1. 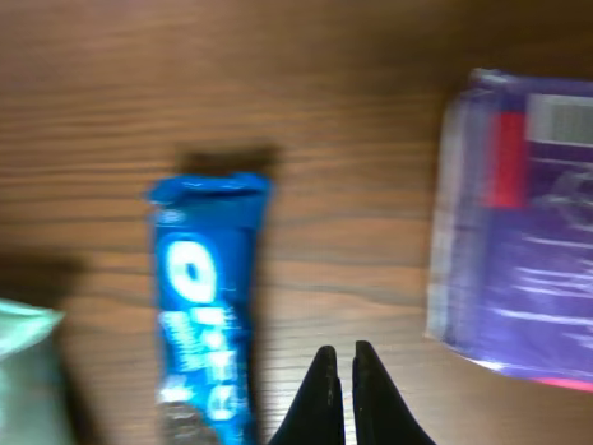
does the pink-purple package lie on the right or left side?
Right.

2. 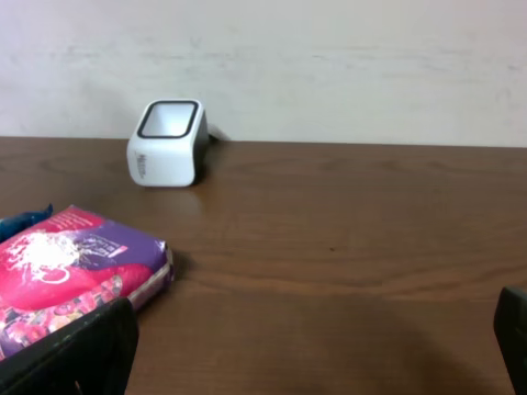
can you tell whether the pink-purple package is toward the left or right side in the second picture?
Left.

